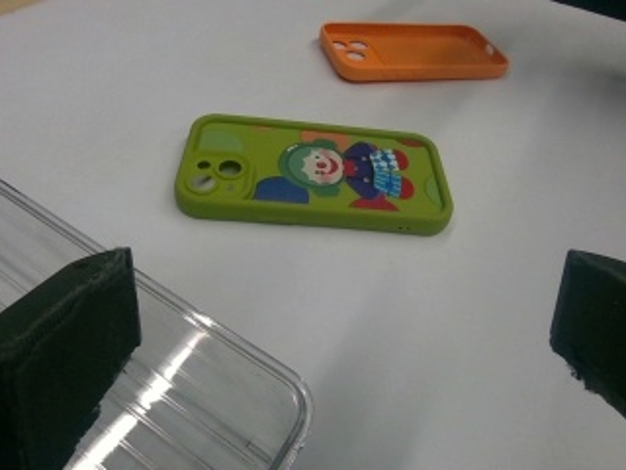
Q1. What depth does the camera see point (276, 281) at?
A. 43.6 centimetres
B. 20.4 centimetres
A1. B

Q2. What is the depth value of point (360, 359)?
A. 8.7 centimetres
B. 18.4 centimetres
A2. B

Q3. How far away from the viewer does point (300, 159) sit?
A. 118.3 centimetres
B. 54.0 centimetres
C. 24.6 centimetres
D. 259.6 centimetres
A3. C

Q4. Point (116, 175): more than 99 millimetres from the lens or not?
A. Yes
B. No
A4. A

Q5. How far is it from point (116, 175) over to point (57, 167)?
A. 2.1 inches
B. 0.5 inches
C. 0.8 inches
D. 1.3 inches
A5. D

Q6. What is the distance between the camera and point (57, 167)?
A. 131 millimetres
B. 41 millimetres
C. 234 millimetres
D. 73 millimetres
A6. C

